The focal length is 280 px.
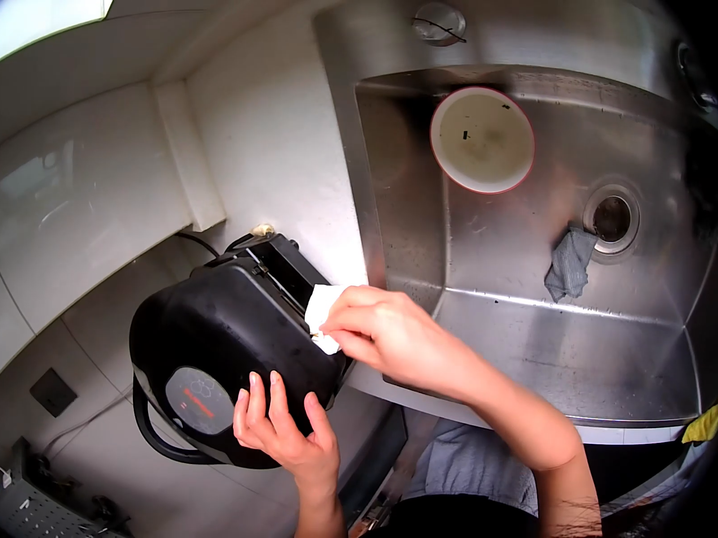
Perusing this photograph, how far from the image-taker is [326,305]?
0.279 meters

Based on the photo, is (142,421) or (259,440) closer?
(259,440)

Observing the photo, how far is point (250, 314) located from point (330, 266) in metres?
0.108

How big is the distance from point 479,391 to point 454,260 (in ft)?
0.952

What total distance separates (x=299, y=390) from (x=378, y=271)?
0.486 feet

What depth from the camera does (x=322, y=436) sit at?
251mm

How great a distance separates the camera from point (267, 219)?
12.75 inches

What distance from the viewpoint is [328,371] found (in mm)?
265

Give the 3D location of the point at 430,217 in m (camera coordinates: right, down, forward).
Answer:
(0.103, -0.073, 0.382)

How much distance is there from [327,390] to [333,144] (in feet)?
0.800

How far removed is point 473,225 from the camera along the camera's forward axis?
0.410 metres

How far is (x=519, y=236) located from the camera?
0.385m

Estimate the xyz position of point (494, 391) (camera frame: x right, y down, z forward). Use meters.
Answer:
(0.119, 0.104, 0.201)

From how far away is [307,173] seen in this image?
0.849 feet

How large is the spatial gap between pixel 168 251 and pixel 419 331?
0.498 m

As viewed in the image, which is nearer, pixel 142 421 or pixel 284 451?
pixel 284 451

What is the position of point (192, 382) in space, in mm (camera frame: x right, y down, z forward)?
(-197, 140, 268)

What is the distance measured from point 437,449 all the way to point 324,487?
277 millimetres

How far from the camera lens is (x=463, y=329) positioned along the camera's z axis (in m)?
0.418

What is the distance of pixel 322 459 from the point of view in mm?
237
